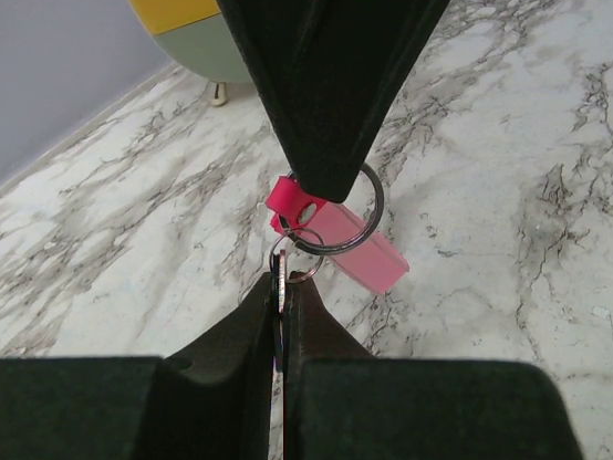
From where this photo was taken, how far away is pixel column 142, row 250? Give it in inches. Spell it out. thirteen inches
What distance is pixel column 602, row 217 from the camera at? Give it in inches. Spell it out. ten inches
Let me know the depth of pixel column 370, row 273. Give it in inches. Spell it out. six inches
50 inches: is pixel column 132, row 77 farther than that from the camera? no
Compute the depth of pixel column 332, row 198 in camera coordinates. Give it in inches. Spell it out. four inches
